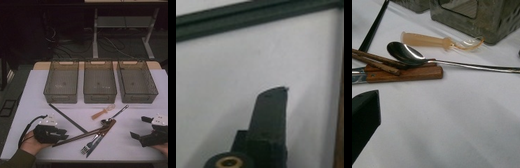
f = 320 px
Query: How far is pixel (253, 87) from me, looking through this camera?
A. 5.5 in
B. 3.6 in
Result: A.
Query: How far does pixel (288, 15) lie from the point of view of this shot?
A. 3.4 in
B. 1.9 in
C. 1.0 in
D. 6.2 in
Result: D.
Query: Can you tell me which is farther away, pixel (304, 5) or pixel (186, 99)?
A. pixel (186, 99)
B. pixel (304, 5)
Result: B.
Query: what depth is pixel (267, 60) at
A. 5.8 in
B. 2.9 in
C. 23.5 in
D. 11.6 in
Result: A.
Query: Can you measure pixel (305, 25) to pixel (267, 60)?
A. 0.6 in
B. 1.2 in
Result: B.
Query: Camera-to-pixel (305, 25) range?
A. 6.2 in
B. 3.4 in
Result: A.
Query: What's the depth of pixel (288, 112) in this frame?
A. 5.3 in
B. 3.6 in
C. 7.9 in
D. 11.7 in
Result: A.
